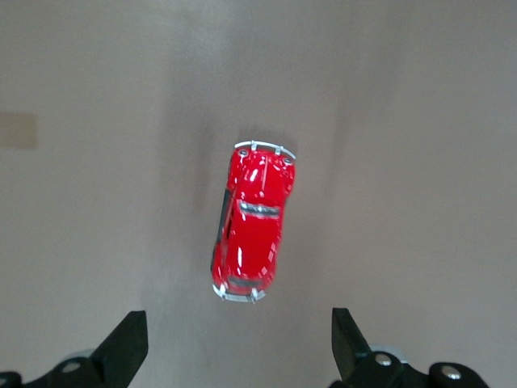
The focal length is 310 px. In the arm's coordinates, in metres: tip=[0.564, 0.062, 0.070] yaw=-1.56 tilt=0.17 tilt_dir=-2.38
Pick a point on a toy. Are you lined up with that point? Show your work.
Toy: pixel (253, 234)
Where the gripper would land: (237, 277)
Offset right in the picture ≈ 0.011 m
Offset up in the picture ≈ 0.030 m
Picture right, in the arm's axes = (cos(yaw), sin(yaw)) = (cos(-1.56), sin(-1.56)) = (0.011, -1.000)
Picture up, in the arm's axes = (-sin(yaw), cos(yaw)) = (1.000, 0.011)
Move = offset right · picture right + offset up · picture up = 0.011 · (0.011, -1.000) + 0.030 · (1.000, 0.011) = (0.030, -0.011) m
New position = tip + move = (0.564, 0.062) + (0.030, -0.011) = (0.594, 0.051) m
Distance to move = √(0.030² + (-0.011)²) = 0.032 m
Lined up (within 0.02 m)? 0.032 ≥ 0.02, so no
